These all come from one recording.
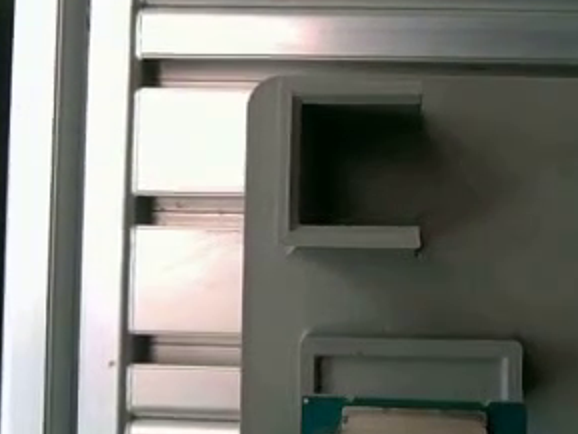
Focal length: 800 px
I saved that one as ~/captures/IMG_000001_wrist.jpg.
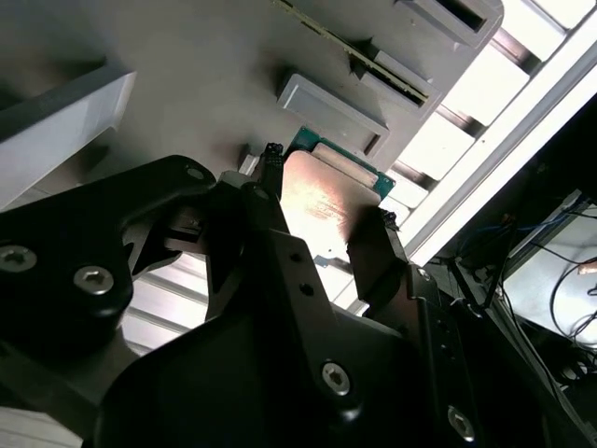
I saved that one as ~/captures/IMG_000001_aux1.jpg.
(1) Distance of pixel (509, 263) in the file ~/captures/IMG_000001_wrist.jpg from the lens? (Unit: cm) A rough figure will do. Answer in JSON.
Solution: {"answer_cm": 21}
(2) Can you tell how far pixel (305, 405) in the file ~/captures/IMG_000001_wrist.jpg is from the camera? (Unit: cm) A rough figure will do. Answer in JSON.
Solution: {"answer_cm": 16}
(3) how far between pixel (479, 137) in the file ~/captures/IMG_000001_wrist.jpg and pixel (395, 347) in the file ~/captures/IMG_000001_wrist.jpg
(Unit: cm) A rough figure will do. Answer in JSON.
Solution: {"answer_cm": 6}
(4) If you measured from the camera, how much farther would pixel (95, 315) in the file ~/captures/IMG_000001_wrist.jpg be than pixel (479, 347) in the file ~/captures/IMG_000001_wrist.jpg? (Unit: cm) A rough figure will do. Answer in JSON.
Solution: {"answer_cm": 3}
